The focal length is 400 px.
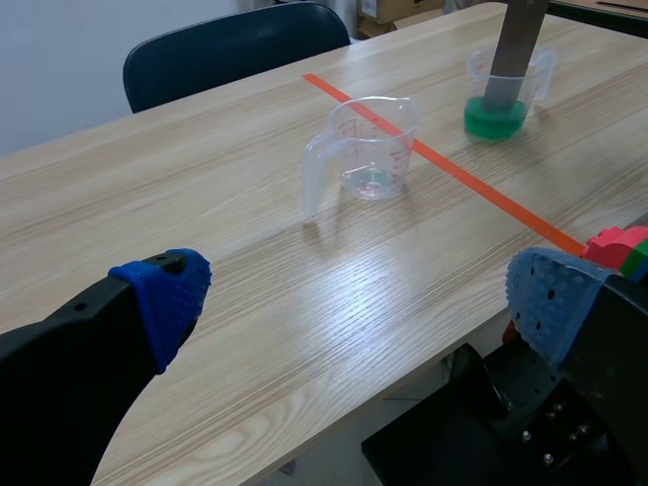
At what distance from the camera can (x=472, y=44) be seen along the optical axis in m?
0.735

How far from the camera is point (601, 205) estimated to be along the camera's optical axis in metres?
0.414

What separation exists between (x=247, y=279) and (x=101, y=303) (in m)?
0.306

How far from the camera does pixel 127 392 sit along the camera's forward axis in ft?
0.277

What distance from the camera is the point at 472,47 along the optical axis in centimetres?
72.4

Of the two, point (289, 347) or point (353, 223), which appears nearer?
point (289, 347)

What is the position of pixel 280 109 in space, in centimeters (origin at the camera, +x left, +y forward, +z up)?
(7.2, 61.3, 21.8)

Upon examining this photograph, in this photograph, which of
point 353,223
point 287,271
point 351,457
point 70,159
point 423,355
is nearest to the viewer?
point 423,355

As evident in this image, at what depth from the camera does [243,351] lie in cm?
32.9

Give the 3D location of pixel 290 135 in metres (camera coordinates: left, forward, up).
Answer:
(0.053, 0.558, 0.163)

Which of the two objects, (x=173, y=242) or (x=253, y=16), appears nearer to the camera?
(x=173, y=242)

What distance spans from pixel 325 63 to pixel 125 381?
2.432 feet

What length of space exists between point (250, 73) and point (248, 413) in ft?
2.107

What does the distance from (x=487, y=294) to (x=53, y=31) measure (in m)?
0.990

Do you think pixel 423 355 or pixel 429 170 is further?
pixel 429 170

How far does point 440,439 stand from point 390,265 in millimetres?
252

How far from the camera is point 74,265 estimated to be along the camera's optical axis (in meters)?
0.413

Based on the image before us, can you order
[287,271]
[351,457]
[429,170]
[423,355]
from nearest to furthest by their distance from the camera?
[423,355], [287,271], [429,170], [351,457]

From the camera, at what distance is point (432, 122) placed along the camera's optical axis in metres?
0.554

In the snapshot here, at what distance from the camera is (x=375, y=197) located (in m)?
0.442

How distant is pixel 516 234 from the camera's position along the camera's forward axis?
1.295ft

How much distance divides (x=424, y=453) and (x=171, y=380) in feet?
1.057

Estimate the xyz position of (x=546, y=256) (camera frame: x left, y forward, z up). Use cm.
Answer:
(-5.0, 9.1, -0.1)
